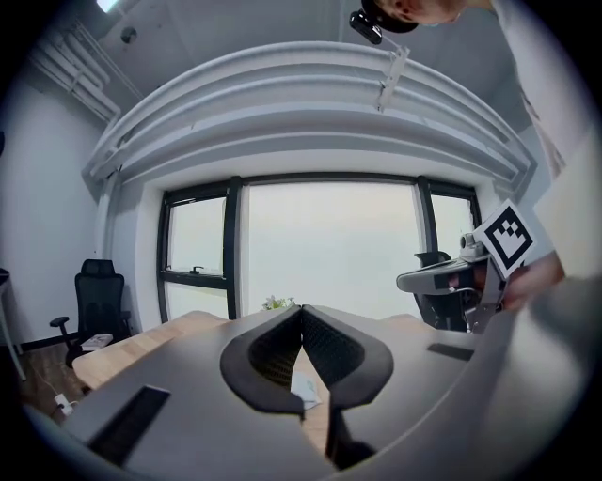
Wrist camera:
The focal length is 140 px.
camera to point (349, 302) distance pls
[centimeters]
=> 102.4 cm, roughly.
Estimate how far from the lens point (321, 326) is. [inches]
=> It's 3.2 in away.
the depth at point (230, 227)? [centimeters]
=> Close to 104.4 cm.
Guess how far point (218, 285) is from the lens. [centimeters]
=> That's 104.7 cm.
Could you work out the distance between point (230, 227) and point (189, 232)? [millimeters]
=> ~543 mm
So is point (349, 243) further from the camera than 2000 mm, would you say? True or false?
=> false
